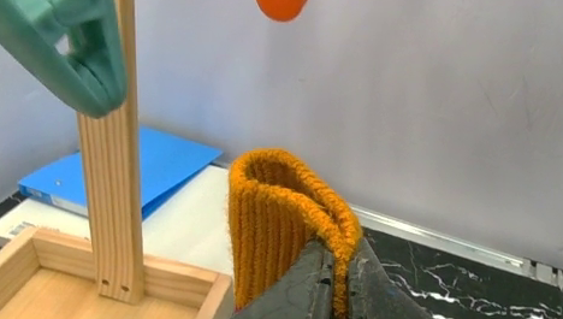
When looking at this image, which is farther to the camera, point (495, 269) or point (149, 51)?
point (149, 51)

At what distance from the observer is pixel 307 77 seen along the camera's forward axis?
2.290 ft

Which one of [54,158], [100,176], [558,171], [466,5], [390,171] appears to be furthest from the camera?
[54,158]

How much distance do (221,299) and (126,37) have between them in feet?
0.867

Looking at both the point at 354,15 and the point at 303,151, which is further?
the point at 303,151

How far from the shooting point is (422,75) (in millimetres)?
625

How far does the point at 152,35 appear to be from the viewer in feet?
2.564

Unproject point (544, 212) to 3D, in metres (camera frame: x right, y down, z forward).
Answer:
(0.349, 0.070, 0.649)

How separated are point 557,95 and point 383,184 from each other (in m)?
0.263

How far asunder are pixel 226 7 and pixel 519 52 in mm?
371

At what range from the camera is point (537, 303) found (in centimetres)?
59.6

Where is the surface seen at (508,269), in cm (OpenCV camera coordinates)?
(29.8, 14.4, 64.6)

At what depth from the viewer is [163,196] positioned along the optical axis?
0.706 m

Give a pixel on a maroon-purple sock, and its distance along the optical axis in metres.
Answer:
[272, 206], 0.139 metres

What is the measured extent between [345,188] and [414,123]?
0.511ft

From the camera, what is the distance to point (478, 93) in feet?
1.992

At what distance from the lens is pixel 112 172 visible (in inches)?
18.42

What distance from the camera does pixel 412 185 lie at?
713 millimetres
